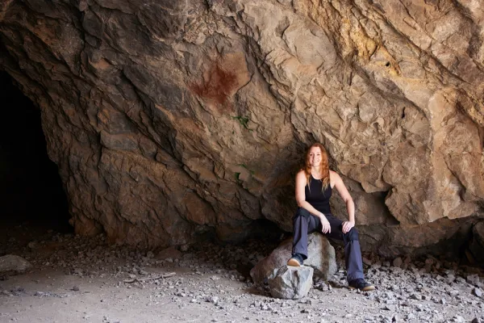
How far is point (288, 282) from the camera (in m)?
4.539
